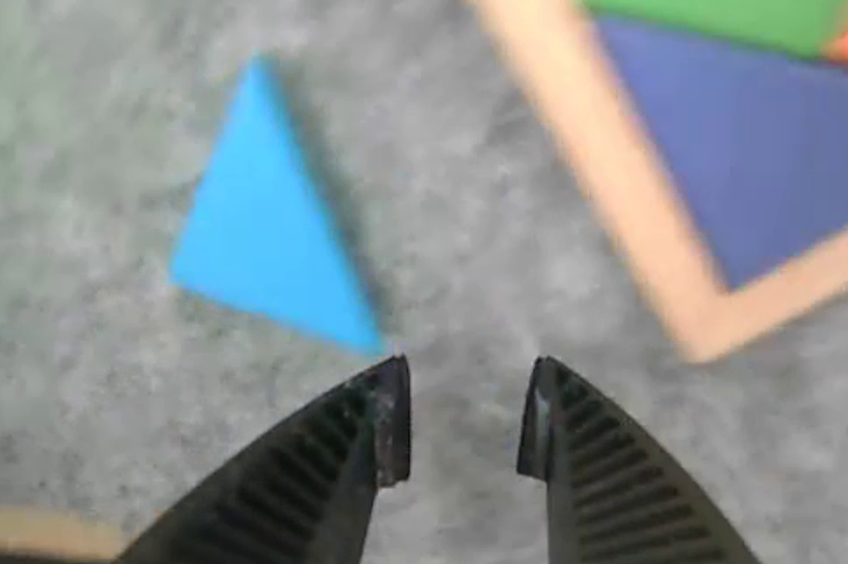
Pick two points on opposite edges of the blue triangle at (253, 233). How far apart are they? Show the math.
Real size ≈ 2.6 cm
Opposite edges: (172, 267), (322, 205)
Size in the image = sqrt((322 - 172)^2 + (267 - 205)^2) = 162 px
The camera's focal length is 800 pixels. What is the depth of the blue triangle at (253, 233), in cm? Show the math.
Depth = focal length * real size / size in the image = 800 * 2.6 / 162 = 12.8 cm
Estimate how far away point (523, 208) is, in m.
0.125
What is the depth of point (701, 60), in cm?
10.7
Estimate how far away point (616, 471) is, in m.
0.101
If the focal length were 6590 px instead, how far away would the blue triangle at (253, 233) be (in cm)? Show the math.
Depth = focal length * real size / size in the image = 6590 * 2.6 / 162 = 105.8 cm
